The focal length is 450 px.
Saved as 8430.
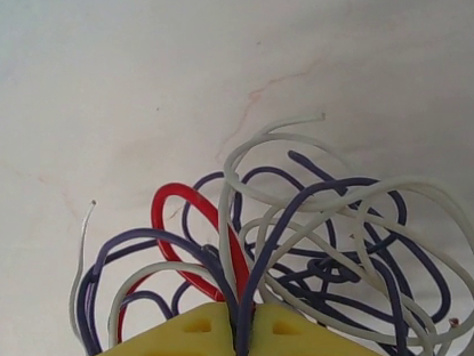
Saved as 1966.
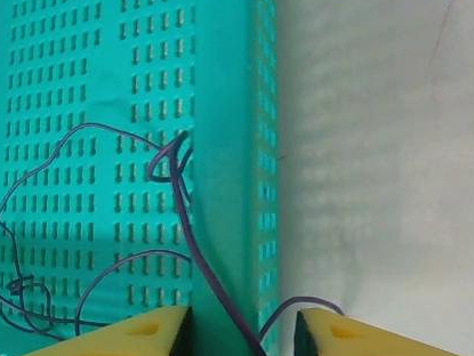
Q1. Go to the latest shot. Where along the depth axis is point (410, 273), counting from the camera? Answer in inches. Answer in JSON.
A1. {"value_in": 6.6}

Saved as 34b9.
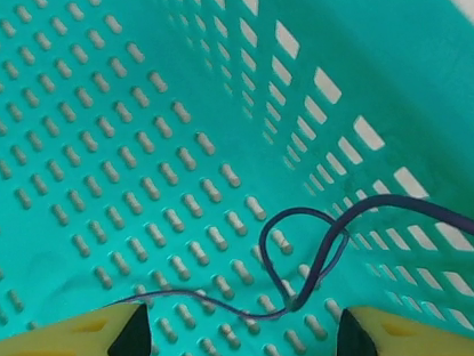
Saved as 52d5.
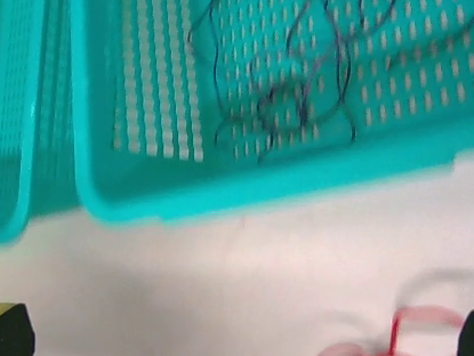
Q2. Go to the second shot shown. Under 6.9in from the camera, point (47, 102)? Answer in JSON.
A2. {"value": false}

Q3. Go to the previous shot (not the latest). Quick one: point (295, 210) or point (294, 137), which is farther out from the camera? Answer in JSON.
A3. {"value": "point (295, 210)"}

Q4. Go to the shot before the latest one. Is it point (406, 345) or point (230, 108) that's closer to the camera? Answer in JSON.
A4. {"value": "point (406, 345)"}

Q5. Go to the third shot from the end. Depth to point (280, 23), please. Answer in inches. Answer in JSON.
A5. {"value_in": 7.8}

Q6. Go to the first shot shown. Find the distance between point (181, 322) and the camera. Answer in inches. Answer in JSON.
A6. {"value_in": 3.2}

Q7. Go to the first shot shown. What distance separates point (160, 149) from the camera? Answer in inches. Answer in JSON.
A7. {"value_in": 7.5}

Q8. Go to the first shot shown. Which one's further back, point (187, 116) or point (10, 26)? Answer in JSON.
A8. {"value": "point (10, 26)"}

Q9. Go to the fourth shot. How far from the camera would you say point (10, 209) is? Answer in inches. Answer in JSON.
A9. {"value_in": 18.1}

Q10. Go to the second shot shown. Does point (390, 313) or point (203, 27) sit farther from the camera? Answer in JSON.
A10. {"value": "point (390, 313)"}

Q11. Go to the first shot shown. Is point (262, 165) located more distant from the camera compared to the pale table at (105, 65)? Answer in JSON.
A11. {"value": false}

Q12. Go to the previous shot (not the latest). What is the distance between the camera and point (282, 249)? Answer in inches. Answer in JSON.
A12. {"value_in": 6.2}

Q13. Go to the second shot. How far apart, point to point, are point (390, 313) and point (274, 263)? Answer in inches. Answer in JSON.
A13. {"value_in": 1.9}

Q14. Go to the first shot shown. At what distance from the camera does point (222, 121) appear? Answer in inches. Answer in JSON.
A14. {"value_in": 6.9}

